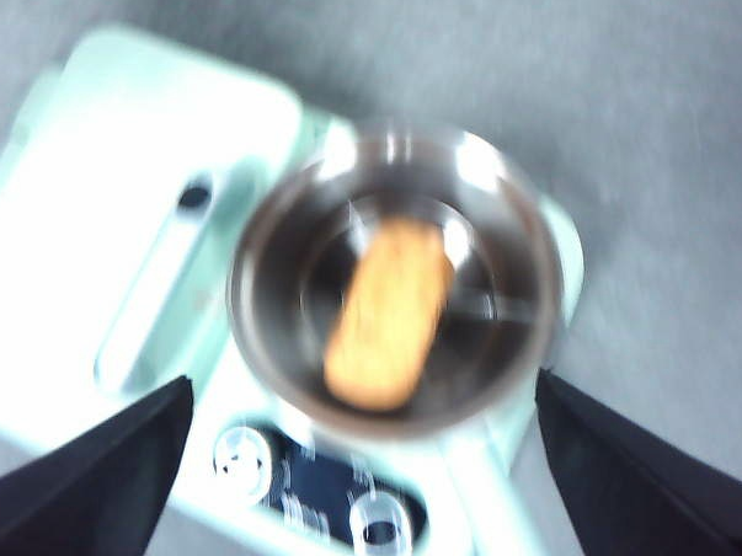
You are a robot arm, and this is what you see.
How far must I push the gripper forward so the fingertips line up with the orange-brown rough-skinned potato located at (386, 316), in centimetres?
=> 12.2 centimetres or so.
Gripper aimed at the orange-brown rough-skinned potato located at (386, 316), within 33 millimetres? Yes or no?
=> no
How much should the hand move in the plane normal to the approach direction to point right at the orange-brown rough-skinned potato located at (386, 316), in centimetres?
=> The gripper should go 1.0 centimetres right and 4.4 centimetres down.
